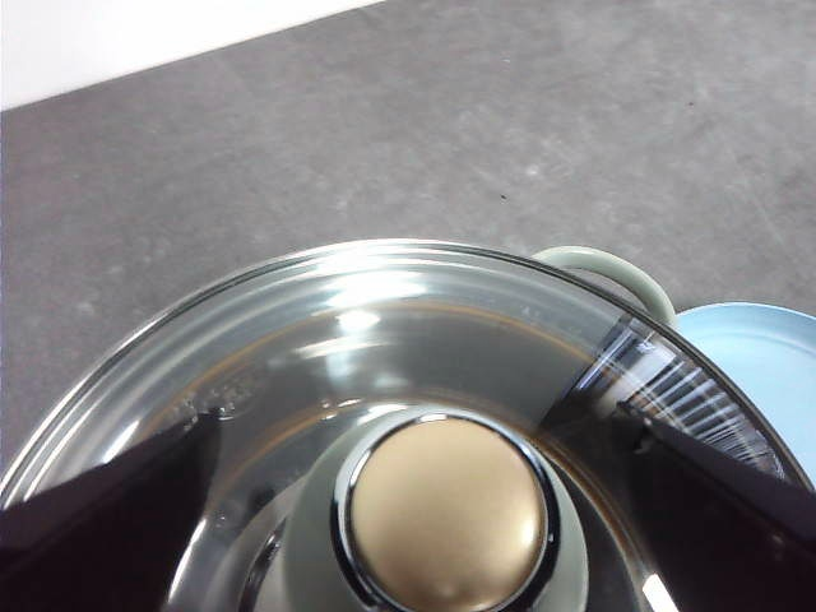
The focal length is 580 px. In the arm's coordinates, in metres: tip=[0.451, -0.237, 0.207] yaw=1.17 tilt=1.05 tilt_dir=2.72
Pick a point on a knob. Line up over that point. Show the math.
Knob: pixel (446, 510)
Going straight down, the gripper lands at: (416, 423)
Gap right in the picture ≈ 0.006 m
Gap up in the picture ≈ -0.020 m
Picture right, in the arm's axes = (cos(yaw), sin(yaw)) = (cos(1.17), sin(1.17)) = (0.390, 0.921)
Picture up, in the arm's axes = (-sin(yaw), cos(yaw)) = (-0.921, 0.390)
Move = gap right · picture right + gap up · picture up = 0.006 · (0.390, 0.921) + (-0.020) · (-0.921, 0.390) = (0.021, -0.002) m
Goal = tip + move = (0.451, -0.237) + (0.021, -0.002) = (0.472, -0.239) m
Distance to move = √(0.021² + (-0.002)²) = 0.021 m
Lined up already (within 0.02 m)? 0.021 ≥ 0.02, so no
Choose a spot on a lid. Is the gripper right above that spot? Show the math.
Lid: pixel (384, 319)
Going straight down, the gripper lands at: (416, 423)
Gap right in the picture ≈ -0.010 m
Gap up in the picture ≈ 0.071 m
Picture right, in the arm's axes = (cos(yaw), sin(yaw)) = (cos(1.17), sin(1.17)) = (0.390, 0.921)
Picture up, in the arm's axes = (-sin(yaw), cos(yaw)) = (-0.921, 0.390)
Move = gap right · picture right + gap up · picture up = -0.010 · (0.390, 0.921) + 0.071 · (-0.921, 0.390) = (-0.069, 0.018) m
Goal = tip + move = (0.451, -0.237) + (-0.069, 0.018) = (0.382, -0.219) m
Distance to move = √((-0.069)² + 0.018²) = 0.071 m
Lined up (within 0.02 m)? 0.071 ≥ 0.02, so no
